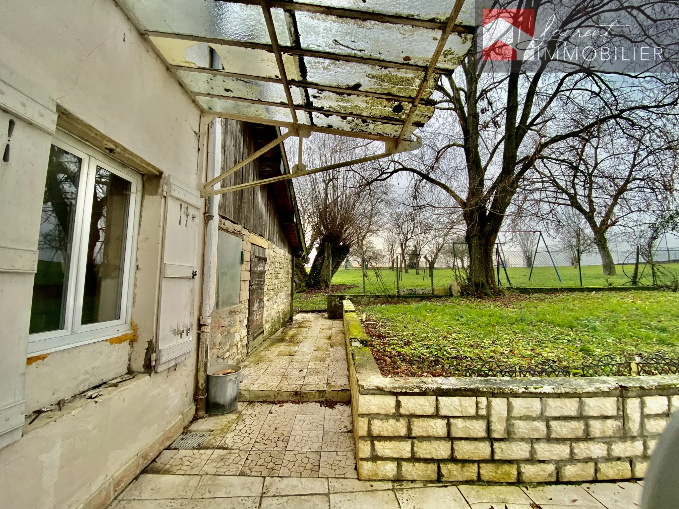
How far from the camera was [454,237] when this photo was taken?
11086 mm

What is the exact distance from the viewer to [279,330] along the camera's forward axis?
807cm

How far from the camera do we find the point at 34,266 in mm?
1463

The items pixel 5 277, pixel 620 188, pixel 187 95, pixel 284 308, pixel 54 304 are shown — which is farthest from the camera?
pixel 284 308

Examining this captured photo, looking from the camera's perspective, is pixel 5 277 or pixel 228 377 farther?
pixel 228 377

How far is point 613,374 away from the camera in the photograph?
2855 mm

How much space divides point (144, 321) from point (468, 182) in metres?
10.3

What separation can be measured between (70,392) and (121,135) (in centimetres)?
178

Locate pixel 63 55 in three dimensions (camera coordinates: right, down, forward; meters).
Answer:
(-1.58, -1.14, 1.60)

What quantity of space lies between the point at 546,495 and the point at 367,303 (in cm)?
779

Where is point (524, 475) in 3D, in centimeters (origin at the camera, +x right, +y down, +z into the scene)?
(150, 179, 228)

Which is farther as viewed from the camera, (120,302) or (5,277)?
(120,302)

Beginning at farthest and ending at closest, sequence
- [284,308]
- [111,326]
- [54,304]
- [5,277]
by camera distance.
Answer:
[284,308], [111,326], [54,304], [5,277]

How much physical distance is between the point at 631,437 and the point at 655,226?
421 inches

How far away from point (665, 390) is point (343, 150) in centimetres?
781

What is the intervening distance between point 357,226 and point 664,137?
39.8 feet

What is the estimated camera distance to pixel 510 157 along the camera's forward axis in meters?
9.13

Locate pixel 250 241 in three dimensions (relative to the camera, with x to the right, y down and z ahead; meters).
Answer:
(-1.77, -0.26, 5.55)

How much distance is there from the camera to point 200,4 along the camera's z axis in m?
1.94

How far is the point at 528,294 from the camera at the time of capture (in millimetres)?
9898

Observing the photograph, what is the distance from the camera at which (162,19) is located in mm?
2105

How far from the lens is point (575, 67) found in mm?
7980

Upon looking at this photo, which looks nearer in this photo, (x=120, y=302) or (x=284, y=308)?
(x=120, y=302)
